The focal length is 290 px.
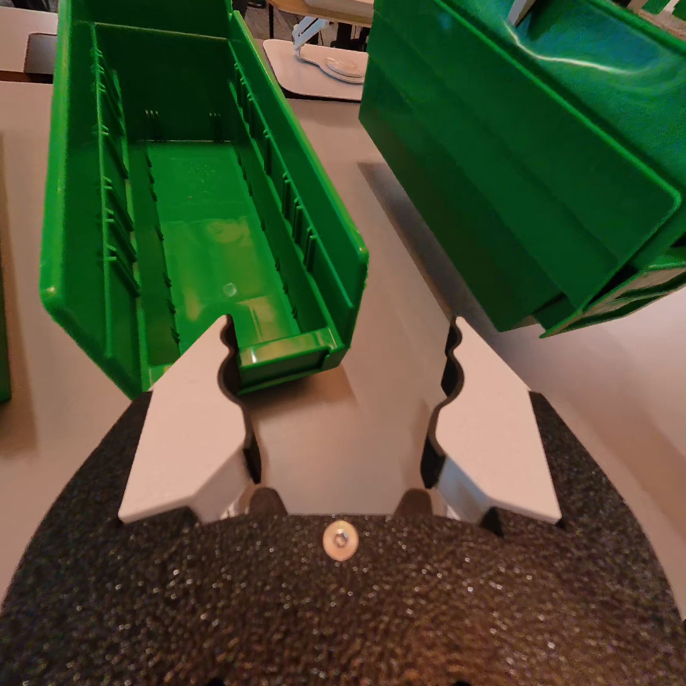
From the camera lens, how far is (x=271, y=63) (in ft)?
1.316

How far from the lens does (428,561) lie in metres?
0.047

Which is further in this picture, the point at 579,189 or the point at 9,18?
the point at 9,18

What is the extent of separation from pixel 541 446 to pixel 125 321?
0.504ft

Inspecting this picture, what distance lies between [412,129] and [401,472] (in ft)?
0.809

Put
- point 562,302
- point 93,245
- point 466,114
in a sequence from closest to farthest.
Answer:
point 93,245 < point 562,302 < point 466,114

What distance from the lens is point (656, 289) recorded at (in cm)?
16.1

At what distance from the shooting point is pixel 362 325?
223mm

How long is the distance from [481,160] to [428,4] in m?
0.111

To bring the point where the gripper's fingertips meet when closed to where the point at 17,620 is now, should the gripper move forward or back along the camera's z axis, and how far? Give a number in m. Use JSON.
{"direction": "back", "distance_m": 0.109}

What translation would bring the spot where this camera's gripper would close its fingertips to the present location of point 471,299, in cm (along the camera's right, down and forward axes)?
(11.6, -2.4, 10.7)

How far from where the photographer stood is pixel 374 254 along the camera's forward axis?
26.4 centimetres

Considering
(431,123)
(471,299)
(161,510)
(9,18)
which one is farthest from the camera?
(9,18)

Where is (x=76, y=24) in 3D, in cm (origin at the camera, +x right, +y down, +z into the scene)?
(-15.9, -19.0, 17.2)

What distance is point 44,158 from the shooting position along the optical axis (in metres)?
0.241

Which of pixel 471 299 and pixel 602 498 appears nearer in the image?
pixel 602 498

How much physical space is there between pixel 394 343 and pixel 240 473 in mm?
167

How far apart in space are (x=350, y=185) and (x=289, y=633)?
0.340 meters

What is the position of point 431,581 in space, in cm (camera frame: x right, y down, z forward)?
(1.4, 3.7, 4.5)

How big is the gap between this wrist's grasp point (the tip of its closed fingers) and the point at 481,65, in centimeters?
15.9

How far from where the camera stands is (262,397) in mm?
181

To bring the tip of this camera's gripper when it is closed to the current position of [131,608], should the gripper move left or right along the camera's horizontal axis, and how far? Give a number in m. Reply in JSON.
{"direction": "left", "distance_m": 0.031}

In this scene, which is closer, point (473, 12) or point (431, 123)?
point (473, 12)

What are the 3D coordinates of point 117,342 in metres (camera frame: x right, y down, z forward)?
(-0.085, 0.000, 0.108)

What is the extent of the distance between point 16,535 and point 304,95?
0.492m

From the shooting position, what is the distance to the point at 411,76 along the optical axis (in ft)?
0.684

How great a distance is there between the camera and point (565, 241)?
138mm
